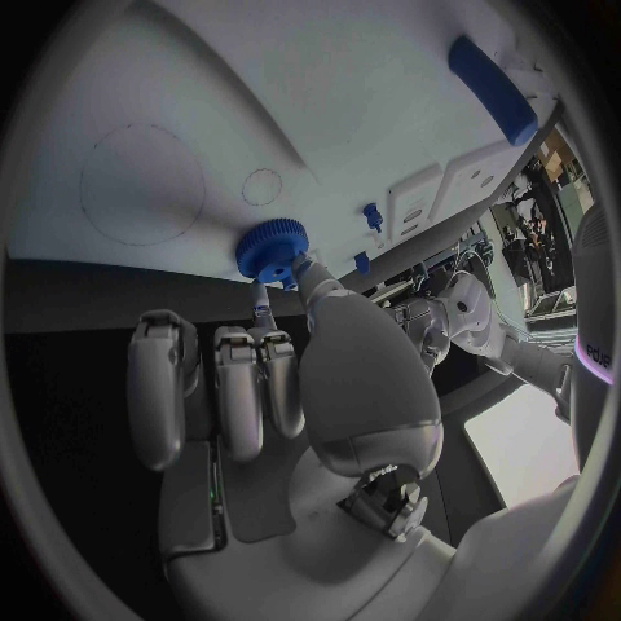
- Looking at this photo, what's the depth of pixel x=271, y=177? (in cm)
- 8.1 cm
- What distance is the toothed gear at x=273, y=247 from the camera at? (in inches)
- 4.7 in
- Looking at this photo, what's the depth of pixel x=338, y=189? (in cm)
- 10.9 cm
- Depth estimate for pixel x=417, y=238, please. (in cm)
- 29.6 cm
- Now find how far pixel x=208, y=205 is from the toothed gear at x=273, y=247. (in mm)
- 51 mm
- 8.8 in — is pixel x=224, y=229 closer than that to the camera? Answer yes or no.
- yes
